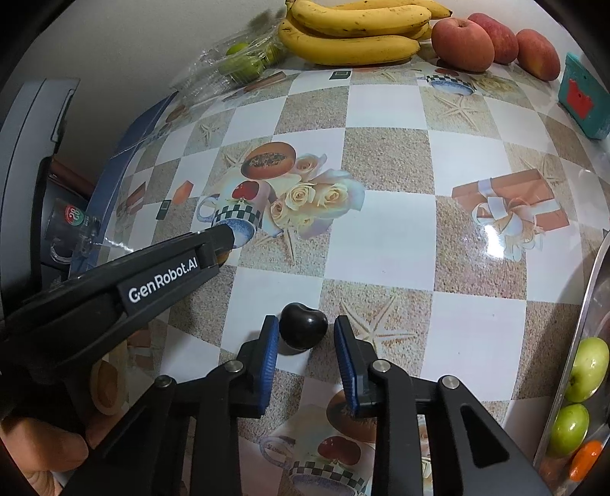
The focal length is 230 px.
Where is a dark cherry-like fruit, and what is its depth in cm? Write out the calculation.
Location: (304, 326)
Edge pixels: (293, 349), (309, 307)
Apparent size = √((309 - 293)² + (349 - 307)²) = 45 px
Physical size ≈ 2.5 cm
Depth = focal length × physical size / apparent size = 230 × 2.5 / 45 = 12.8 cm
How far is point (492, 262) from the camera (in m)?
0.105
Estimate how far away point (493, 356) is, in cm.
9.2
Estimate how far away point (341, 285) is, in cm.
13.6
